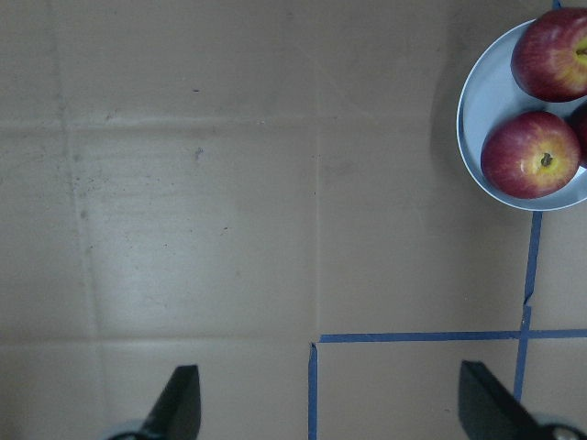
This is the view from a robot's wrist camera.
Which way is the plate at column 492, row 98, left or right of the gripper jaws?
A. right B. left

A

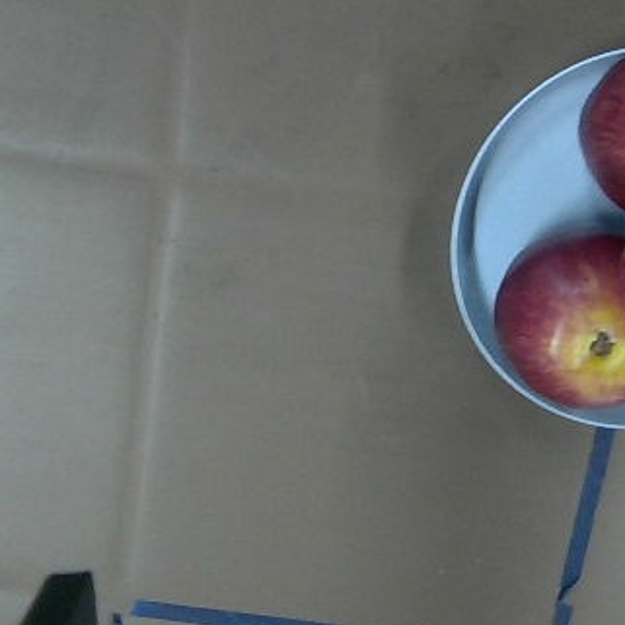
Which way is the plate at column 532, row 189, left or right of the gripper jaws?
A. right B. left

A

